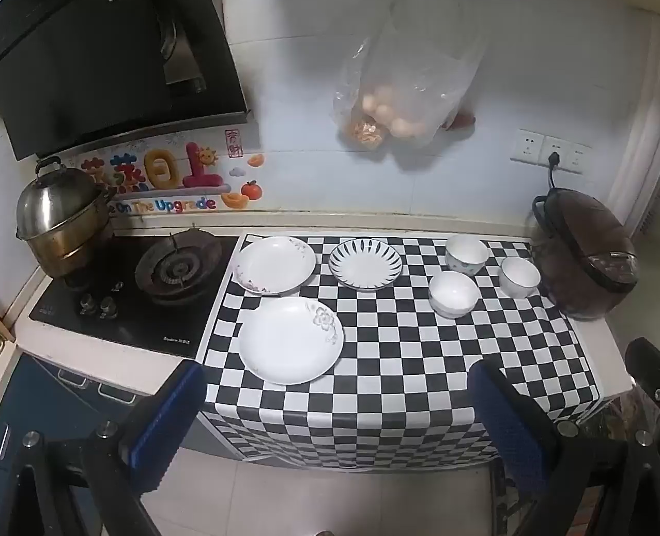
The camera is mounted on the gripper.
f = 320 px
Q: What's the distance from my viewpoint to the rice cooker @ (586, 262)?
A: 0.505 m
Q: Looking at this photo, what's the depth of the checkered cloth @ (400, 357)?
A: 0.595 m
Q: What's the camera depth reading for the surface at (455, 259)?
A: 0.711 m
Q: In this image, is the surface at (451, 177) over 1 m away from the camera? True or false?
A: False
Q: Please tell me the depth of the surface at (95, 176) as seen from the camera.
A: 0.834 m
Q: Order the surface at (450, 519) and the surface at (502, 67) by distance to the camera: which is closest?
A: The surface at (502, 67)
Q: Along the viewing direction, how far away is the surface at (537, 209)?
A: 0.683 m
